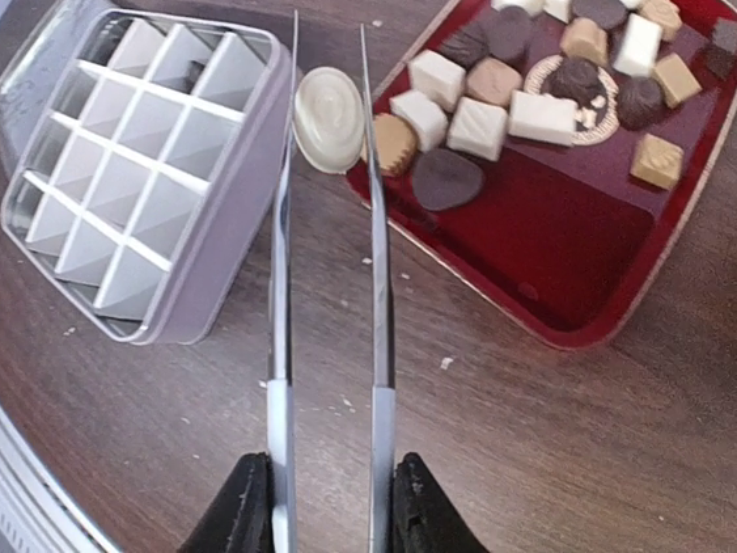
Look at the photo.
(1) If this photo were printed mirror-reversed across a two-page spread, which page would the white divided box located at [125, 160] be on, right or left?
A: right B: left
Solution: A: right
(2) Would the part of the red tray located at [563, 241] be in the half of this photo touching the neighbouring image if the neighbour went on the left?
A: yes B: no
Solution: B: no
